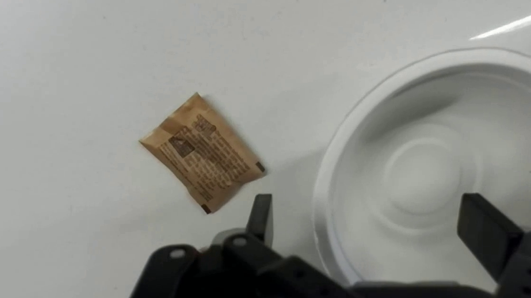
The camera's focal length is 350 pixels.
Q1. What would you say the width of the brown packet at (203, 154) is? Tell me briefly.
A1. 0.061 m

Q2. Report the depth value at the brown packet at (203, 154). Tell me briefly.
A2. Looks like 0.210 m.

